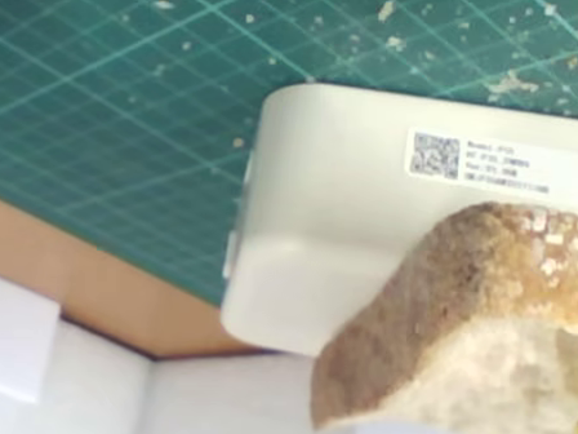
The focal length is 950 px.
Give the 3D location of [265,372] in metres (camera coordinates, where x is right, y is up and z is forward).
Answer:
(-0.014, -0.097, 0.612)

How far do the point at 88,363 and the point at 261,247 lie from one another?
35.0cm

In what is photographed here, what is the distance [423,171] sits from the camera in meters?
0.311

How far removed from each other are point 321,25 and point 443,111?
0.052 m

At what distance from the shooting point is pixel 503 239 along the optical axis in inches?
9.69

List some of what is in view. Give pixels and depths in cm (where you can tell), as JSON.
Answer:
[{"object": "bread", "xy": [496, 337]}, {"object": "block", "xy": [369, 208], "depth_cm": 30.5}]

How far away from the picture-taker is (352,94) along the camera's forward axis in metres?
0.316

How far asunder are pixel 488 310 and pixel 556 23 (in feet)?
0.281

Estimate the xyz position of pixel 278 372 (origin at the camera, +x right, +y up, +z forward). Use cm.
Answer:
(-0.6, -9.6, 60.7)

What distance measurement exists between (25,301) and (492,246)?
0.399 metres

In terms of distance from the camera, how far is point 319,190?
0.306 m

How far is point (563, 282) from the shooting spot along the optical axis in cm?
24.4

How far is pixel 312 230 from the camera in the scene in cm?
30.1

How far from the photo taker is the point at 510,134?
317 mm

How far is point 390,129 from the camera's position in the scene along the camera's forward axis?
313 mm
